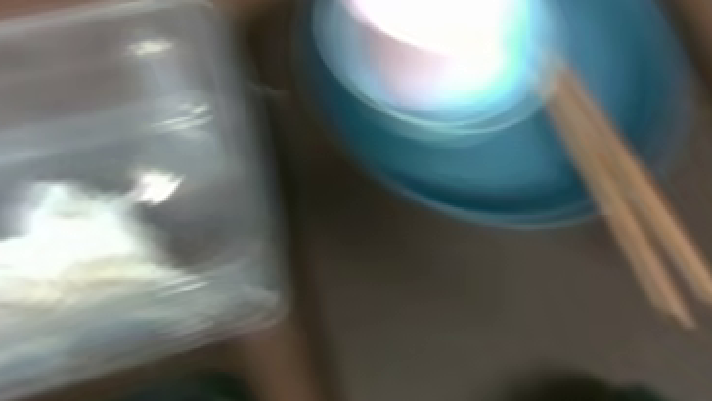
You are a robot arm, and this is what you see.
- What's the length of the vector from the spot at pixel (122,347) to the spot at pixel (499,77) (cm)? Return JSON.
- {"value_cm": 23.9}
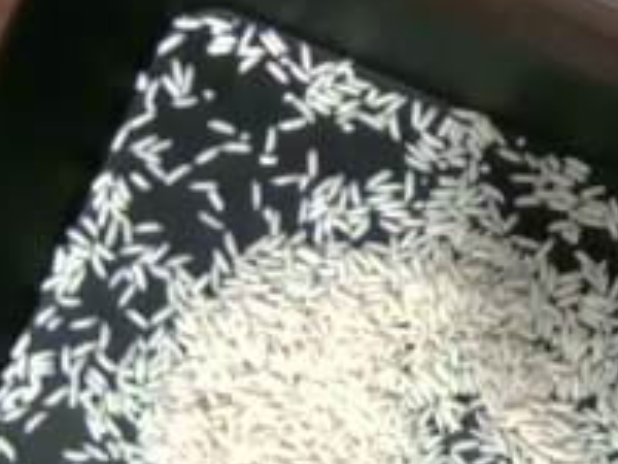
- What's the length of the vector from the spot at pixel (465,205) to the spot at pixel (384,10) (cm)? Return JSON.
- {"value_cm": 4.7}
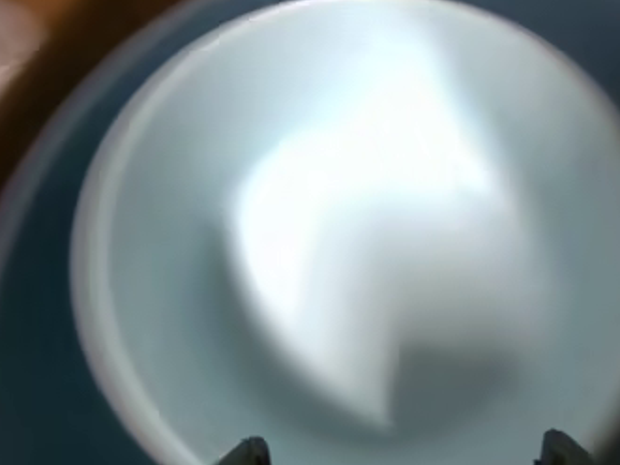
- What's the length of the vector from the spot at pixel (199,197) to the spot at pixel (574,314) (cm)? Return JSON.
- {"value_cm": 10.4}
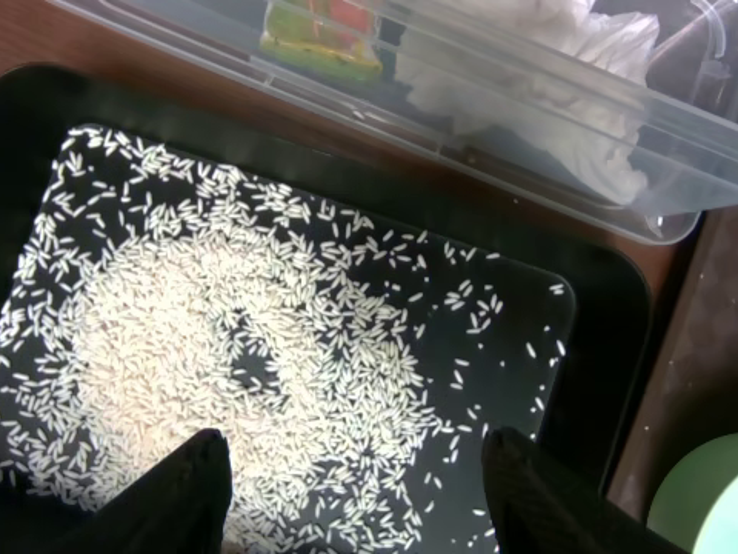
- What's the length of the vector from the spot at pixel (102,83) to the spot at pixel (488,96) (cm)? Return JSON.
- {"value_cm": 16.0}
